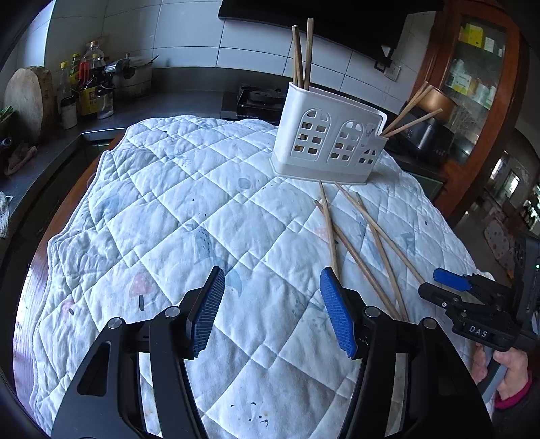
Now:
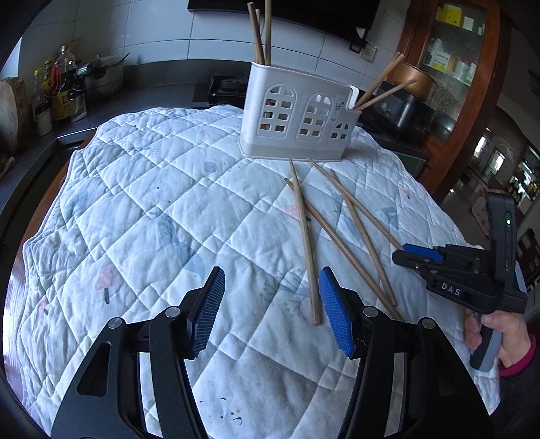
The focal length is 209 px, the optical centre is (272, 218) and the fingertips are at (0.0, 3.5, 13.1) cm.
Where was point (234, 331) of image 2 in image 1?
[266, 343]
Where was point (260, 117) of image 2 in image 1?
[295, 139]
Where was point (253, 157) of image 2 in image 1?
[285, 176]
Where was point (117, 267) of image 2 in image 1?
[152, 275]
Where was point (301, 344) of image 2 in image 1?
[325, 357]
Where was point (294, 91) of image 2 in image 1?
[329, 117]
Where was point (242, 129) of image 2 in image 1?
[275, 147]
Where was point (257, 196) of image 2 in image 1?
[289, 216]
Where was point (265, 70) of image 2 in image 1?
[303, 94]
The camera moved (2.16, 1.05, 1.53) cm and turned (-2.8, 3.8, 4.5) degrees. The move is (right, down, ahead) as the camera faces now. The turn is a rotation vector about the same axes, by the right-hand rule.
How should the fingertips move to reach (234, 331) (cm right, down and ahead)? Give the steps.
In image 1: (266, 343)
Lens distortion: too large to triangulate
Depth ≈ 13.7 cm
Right of the camera ≈ -2.9 cm
Down from the camera ≈ 8.4 cm
From the fingertips = (right, down, depth) − fingertips = (-2.9, 8.4, 13.7) − (0.0, 3.5, 13.1) = (-2.9, 4.9, 0.6) cm
Between the fingers? no
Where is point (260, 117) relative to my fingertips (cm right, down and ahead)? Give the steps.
In image 1: (295, 139)
Lens distortion: too large to triangulate
Depth ≈ 26.7 cm
Right of the camera ≈ -1.6 cm
Down from the camera ≈ -14.1 cm
From the fingertips = (right, down, depth) − fingertips = (-1.6, -14.1, 26.7) − (0.0, 3.5, 13.1) = (-1.6, -17.6, 13.6) cm
Between the fingers? no
